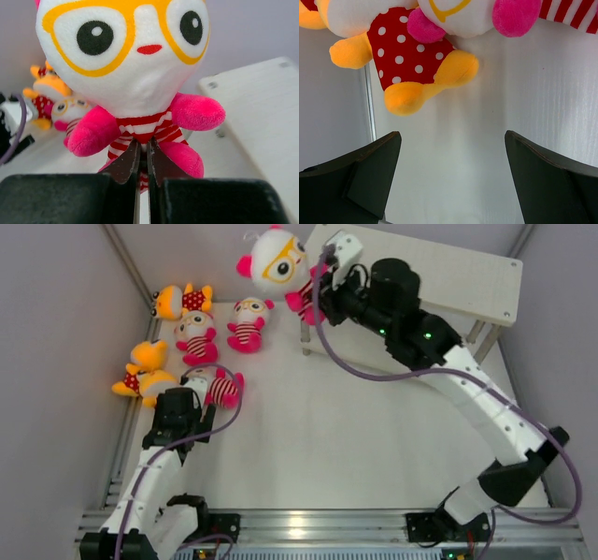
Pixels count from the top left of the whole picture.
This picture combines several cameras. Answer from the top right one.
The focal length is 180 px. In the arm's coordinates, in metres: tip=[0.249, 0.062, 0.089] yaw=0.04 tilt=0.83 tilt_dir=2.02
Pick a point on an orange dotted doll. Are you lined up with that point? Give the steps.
Orange dotted doll: at (403, 51)
Where the gripper would land if lowered straight down: (477, 121)
Offset right in the image: about -0.053 m
Offset up in the image: about 0.073 m
Image right, in the arm's axes = (cos(yaw), sin(yaw)) = (cos(0.04), sin(0.04)) = (0.999, 0.040)
Image up, in the arm's axes = (-sin(yaw), cos(yaw)) = (-0.040, 0.999)
Move = offset right * image right + offset up * image up = -0.053 * (0.999, 0.040) + 0.073 * (-0.040, 0.999) = (-0.056, 0.071) m
Target = tip + move = (0.249, 0.062) + (-0.056, 0.071) = (0.193, 0.133) m
Distance to move = sqrt((-0.056)^2 + 0.071^2) = 0.090 m
Lined up (within 0.02 m)? 0.090 >= 0.02, so no
